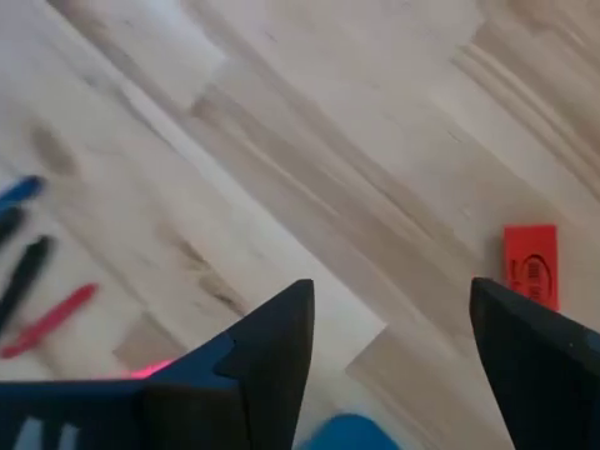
**Please find the distance between the small flat red eraser block at column 529, row 264 and the gripper's fingertips. (in m) Format: JSON**
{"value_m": 0.081}

